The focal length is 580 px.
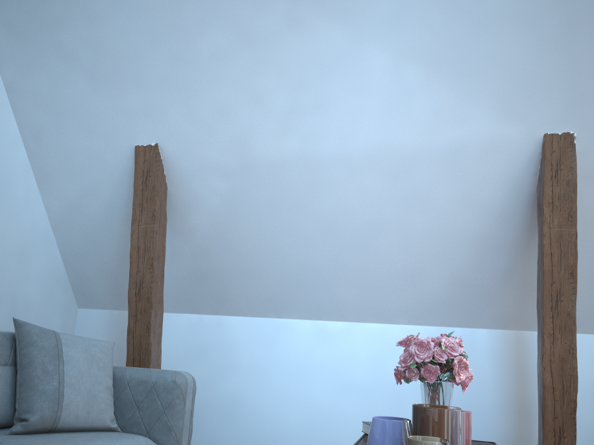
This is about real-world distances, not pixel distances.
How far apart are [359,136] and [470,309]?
4.07ft

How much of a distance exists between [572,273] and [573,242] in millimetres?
146

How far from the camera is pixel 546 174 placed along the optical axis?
283 cm

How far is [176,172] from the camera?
134 inches

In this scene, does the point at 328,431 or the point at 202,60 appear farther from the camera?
the point at 328,431

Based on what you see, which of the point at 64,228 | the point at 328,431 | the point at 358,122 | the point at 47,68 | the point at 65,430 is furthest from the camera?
the point at 64,228

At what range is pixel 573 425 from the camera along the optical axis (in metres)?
2.73

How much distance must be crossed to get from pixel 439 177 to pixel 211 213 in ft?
4.41

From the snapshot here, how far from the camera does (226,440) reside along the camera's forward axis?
3633mm

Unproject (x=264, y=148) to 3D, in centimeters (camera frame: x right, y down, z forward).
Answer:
(-18, -41, 320)

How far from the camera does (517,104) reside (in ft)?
9.23

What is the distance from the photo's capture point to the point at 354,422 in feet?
11.4

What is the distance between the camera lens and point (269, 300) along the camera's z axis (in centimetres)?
369

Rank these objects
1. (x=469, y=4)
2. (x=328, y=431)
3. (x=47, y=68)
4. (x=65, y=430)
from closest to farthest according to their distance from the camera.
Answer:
(x=65, y=430) → (x=469, y=4) → (x=47, y=68) → (x=328, y=431)

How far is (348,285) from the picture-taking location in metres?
3.51

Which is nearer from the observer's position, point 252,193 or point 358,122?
point 358,122

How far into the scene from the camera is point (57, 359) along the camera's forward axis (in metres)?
2.51

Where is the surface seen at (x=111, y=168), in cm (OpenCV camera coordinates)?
(-112, -32, 348)

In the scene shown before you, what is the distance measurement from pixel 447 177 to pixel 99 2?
2048mm

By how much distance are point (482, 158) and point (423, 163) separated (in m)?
0.29

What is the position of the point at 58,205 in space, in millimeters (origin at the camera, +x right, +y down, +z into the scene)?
(-1535, -107, 3692)

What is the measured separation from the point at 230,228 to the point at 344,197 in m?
0.74

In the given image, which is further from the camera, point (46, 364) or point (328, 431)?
point (328, 431)
